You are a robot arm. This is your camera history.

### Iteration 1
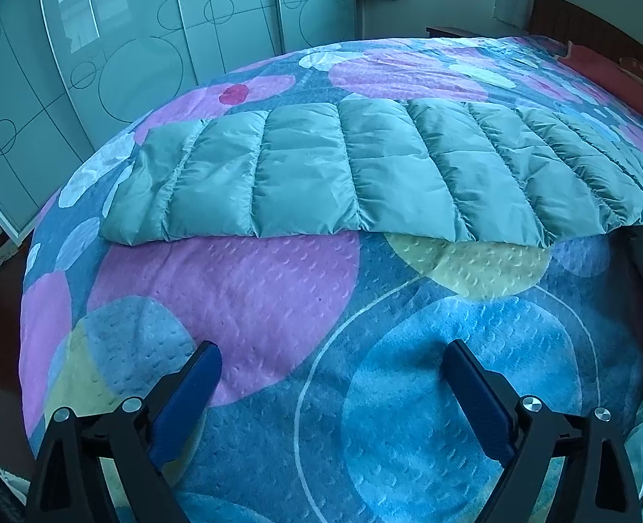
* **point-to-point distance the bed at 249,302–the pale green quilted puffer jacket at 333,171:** 3 inches

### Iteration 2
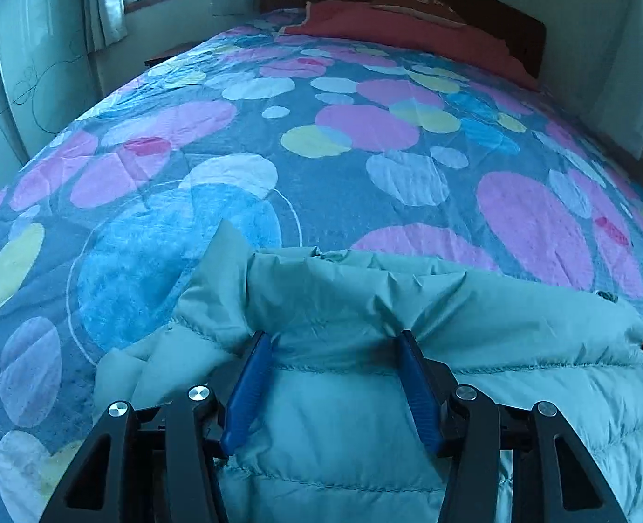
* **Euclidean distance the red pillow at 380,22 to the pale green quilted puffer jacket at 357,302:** 43 inches
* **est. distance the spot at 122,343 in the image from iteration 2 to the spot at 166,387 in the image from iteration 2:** 2 inches
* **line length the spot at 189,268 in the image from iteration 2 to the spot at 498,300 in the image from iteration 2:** 7 inches
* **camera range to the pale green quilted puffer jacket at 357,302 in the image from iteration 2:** 5 inches
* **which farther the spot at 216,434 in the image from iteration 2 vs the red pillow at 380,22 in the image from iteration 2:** The red pillow at 380,22 in the image from iteration 2
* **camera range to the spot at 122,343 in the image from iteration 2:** 5 inches
